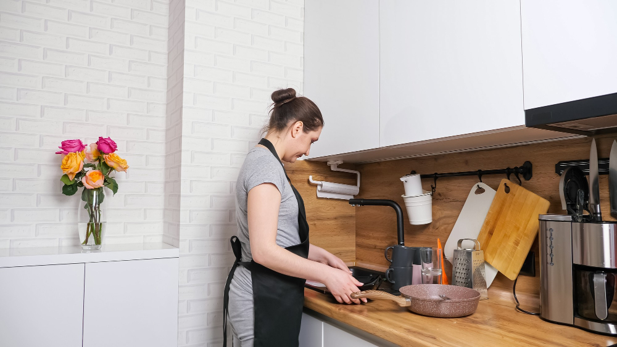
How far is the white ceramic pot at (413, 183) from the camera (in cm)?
182.5
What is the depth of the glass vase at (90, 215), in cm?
182.4
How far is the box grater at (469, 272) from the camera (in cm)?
155.0
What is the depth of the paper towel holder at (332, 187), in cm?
224.6
